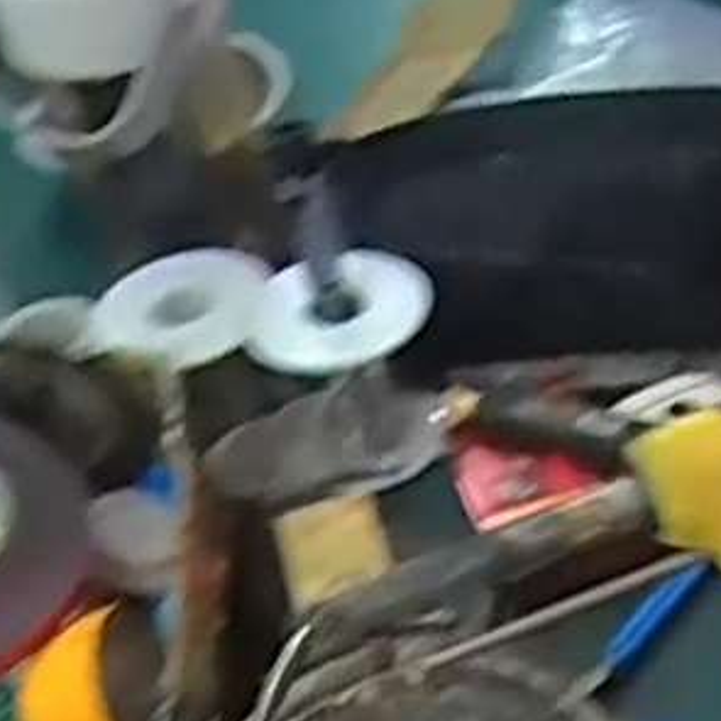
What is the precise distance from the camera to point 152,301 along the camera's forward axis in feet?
1.802

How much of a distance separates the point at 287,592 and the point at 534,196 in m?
0.185

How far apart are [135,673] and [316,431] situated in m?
0.133

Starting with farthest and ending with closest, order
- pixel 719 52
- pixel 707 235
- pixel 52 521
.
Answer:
1. pixel 719 52
2. pixel 707 235
3. pixel 52 521

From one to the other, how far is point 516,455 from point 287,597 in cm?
9.5

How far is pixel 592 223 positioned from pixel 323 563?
173 mm

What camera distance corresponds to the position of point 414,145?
1.908 ft

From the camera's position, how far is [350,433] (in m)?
0.559

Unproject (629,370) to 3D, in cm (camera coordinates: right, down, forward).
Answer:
(10.3, 0.4, 54.0)

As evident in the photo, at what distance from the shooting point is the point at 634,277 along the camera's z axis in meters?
0.553

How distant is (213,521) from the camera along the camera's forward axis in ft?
1.574

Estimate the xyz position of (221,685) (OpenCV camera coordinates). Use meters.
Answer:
(-0.043, 0.101, 0.449)

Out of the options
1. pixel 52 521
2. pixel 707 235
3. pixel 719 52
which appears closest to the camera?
pixel 52 521

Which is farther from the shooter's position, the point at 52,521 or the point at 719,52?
the point at 719,52

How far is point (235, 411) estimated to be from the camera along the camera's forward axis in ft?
1.817

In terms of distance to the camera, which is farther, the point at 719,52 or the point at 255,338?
the point at 719,52

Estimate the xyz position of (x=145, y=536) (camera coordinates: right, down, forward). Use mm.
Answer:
(-69, 58, 477)

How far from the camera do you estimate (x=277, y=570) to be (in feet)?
1.639

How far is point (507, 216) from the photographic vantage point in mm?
572

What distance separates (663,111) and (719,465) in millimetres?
266

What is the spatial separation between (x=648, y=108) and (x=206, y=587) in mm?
256

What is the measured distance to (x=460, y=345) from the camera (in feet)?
1.966
